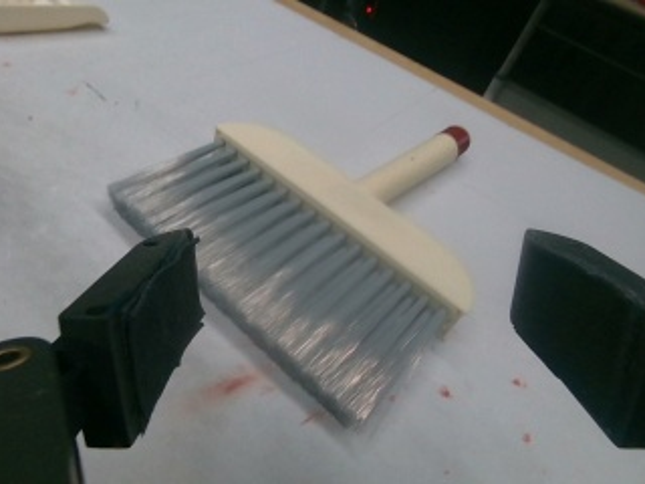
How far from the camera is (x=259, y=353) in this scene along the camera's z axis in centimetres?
17.0

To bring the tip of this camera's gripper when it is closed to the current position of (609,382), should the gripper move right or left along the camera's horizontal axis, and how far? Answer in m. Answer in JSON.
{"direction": "right", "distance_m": 0.040}

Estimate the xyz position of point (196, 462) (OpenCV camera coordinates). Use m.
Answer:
(-0.040, 0.070, 0.137)

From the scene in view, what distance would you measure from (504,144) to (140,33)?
316mm

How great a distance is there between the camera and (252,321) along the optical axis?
16.9 cm

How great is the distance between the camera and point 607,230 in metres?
0.325

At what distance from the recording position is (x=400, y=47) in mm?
1846

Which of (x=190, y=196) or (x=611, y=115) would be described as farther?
(x=611, y=115)

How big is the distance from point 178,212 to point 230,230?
0.081 feet

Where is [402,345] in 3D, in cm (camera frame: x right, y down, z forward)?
(3.2, 4.2, 17.6)

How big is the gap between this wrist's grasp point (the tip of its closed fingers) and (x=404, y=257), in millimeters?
93

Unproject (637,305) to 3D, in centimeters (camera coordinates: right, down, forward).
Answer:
(5.0, 1.0, 7.0)

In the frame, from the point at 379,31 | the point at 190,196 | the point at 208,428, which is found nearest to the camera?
the point at 208,428

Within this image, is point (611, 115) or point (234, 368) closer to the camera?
point (234, 368)

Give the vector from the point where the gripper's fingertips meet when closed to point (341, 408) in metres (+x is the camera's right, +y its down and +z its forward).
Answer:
(-0.002, 0.051, 0.043)

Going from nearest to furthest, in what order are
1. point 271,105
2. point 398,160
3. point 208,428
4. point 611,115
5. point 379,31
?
point 208,428 → point 398,160 → point 271,105 → point 611,115 → point 379,31

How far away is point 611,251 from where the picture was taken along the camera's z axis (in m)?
0.305

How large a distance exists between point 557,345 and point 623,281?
18 mm

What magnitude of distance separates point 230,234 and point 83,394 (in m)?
0.130

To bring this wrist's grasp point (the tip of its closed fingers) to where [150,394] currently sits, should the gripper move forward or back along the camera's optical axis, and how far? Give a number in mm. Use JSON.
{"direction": "back", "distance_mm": 39}

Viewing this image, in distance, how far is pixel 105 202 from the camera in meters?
0.204

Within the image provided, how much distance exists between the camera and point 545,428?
0.184 metres

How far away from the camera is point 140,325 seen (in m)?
0.071

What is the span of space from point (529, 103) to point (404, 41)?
0.602 m

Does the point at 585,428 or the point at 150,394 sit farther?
the point at 585,428

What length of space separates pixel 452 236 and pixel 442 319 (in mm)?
87

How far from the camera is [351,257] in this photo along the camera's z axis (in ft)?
0.661
